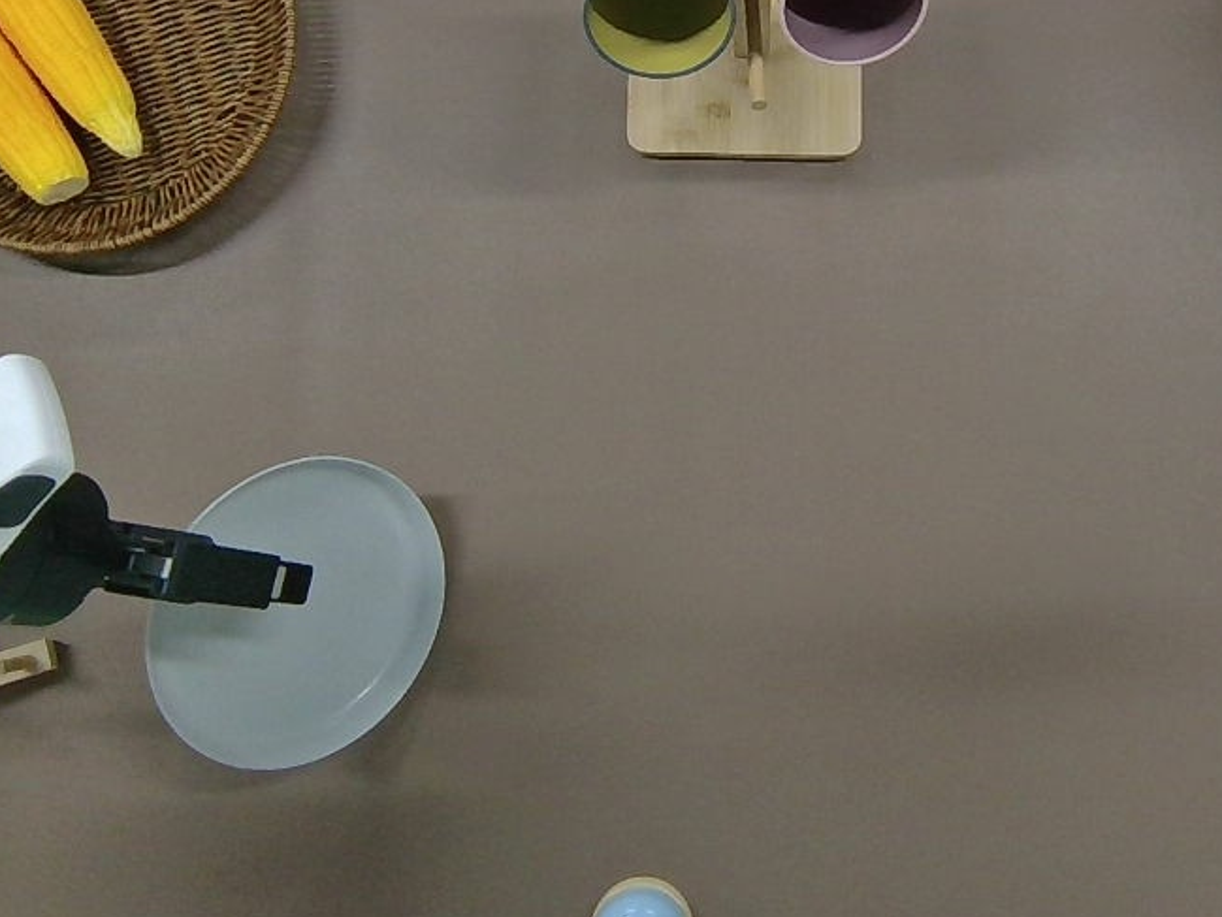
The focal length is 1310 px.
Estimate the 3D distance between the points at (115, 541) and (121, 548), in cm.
0.5
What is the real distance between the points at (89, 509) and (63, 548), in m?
0.023
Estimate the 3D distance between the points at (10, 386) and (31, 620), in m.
0.122
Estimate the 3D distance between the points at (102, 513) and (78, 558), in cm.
2.4
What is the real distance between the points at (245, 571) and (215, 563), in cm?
3.2
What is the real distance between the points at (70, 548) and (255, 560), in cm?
8.2
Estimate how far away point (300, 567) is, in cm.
70.4
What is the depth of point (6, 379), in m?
0.563
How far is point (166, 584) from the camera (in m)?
0.613
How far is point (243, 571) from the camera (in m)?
0.661
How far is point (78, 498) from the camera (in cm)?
61.2
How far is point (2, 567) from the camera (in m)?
0.578
